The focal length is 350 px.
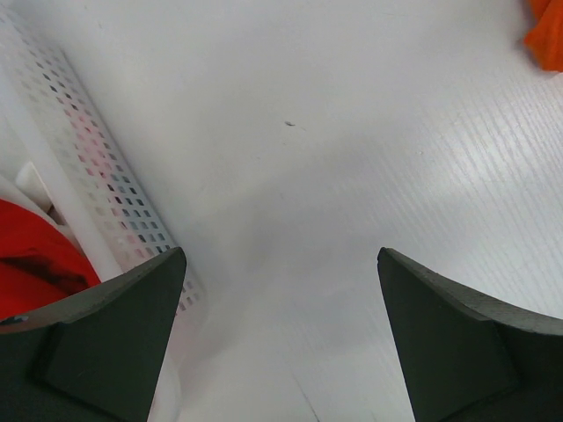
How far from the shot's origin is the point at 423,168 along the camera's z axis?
20.9cm

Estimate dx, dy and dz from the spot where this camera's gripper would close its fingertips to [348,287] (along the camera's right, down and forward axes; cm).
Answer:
(4.6, 3.1, 8.4)

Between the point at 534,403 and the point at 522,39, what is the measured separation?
19.7 cm

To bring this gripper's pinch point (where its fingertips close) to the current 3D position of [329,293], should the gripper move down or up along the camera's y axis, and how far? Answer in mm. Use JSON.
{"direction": "down", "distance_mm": 36}

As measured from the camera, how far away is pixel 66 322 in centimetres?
7.3

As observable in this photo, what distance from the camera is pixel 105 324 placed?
8.5 centimetres

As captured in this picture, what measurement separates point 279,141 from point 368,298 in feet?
0.400

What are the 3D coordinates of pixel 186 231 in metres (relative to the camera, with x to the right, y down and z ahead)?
(-0.077, 0.012, 0.274)

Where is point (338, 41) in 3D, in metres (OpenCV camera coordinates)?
(0.035, -0.111, 0.217)

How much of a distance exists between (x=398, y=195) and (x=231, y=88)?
0.138 meters

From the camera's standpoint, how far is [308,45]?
0.224m

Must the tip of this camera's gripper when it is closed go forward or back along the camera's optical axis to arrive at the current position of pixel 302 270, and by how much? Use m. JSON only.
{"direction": "forward", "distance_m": 0.095}

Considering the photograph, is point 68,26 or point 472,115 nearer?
point 472,115

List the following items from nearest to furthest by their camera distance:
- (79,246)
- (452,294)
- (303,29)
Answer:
(452,294) → (79,246) → (303,29)

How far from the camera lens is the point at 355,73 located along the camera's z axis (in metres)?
0.216

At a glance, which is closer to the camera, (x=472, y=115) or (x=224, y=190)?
(x=472, y=115)

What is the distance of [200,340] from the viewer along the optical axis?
0.282 metres

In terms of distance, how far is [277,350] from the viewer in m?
0.258

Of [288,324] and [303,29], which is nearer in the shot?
[303,29]

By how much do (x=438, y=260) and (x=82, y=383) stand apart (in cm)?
19.6

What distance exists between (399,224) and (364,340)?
0.083 meters

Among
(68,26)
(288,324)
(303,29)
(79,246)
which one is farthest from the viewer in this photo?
(68,26)

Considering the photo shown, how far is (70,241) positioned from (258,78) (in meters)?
0.155

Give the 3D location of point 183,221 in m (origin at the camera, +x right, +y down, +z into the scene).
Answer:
(-0.079, 0.004, 0.274)

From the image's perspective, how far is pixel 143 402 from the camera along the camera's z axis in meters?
0.108

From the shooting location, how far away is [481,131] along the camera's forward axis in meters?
0.196

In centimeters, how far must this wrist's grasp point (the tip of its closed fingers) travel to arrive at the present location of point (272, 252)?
10.1
